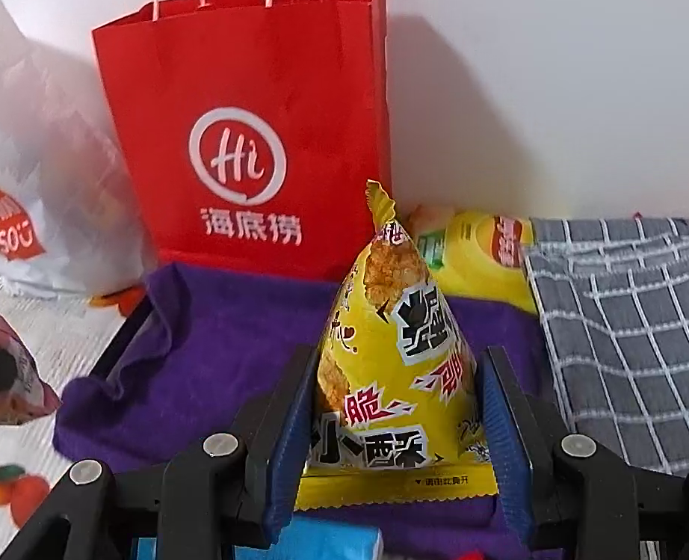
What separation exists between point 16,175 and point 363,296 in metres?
0.398

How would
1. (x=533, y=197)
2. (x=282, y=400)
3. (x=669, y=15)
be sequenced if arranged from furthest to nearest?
(x=533, y=197)
(x=669, y=15)
(x=282, y=400)

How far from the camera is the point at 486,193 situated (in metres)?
0.448

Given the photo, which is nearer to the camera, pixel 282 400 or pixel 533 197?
pixel 282 400

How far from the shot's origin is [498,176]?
0.434m

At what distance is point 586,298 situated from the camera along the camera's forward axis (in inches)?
13.97

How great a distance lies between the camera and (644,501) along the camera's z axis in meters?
0.061

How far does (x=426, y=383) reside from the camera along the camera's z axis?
0.097m

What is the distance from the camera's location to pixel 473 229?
0.423 m

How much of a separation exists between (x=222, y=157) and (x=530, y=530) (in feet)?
1.112

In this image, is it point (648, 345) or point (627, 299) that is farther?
point (627, 299)

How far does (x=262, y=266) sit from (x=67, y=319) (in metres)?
0.233

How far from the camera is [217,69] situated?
0.293 m

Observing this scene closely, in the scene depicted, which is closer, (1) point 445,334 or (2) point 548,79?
(1) point 445,334

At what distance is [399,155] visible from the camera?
0.439m

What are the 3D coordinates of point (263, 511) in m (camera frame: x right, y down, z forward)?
(-0.014, 0.039, 0.070)

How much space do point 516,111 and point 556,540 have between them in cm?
40.2

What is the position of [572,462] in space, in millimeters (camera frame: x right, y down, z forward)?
(39, 33, 69)

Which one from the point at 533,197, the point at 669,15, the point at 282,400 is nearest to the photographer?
the point at 282,400

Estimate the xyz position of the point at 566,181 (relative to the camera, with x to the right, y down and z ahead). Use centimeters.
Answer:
(22.5, -9.9, 42.3)

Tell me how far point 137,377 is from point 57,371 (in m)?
0.106

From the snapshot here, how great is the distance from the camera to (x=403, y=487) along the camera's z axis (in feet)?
0.331

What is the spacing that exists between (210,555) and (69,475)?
0.111 ft
